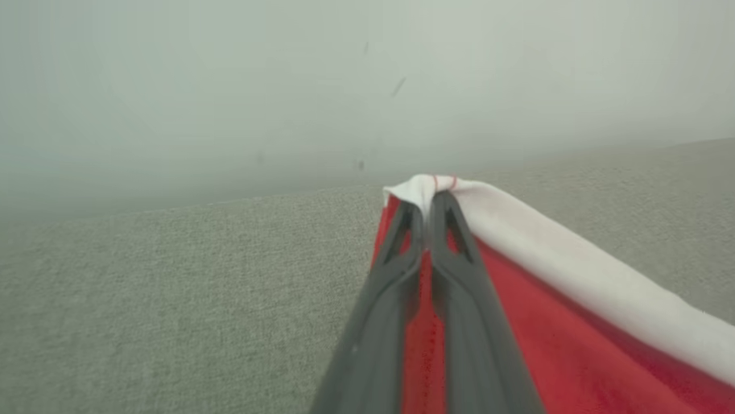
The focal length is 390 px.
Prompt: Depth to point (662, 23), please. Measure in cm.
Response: Close to 36.9 cm.

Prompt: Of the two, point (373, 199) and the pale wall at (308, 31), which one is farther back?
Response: The pale wall at (308, 31).

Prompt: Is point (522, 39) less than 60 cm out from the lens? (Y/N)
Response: Y.

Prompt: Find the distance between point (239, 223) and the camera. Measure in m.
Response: 0.196 m.

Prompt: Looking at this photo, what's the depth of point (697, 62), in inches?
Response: That's 16.4 in.

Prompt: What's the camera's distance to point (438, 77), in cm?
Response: Approximately 35.3 cm.

